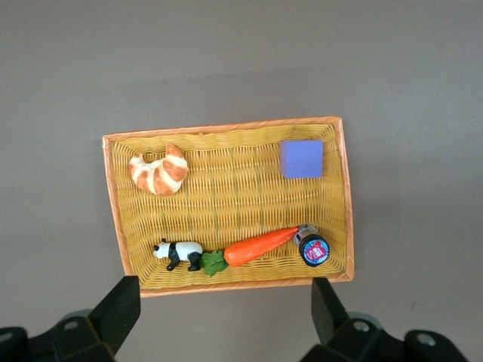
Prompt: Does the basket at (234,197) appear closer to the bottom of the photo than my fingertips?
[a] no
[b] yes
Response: a

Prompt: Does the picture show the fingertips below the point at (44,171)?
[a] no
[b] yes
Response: b

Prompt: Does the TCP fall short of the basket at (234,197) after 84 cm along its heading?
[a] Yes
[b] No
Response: b

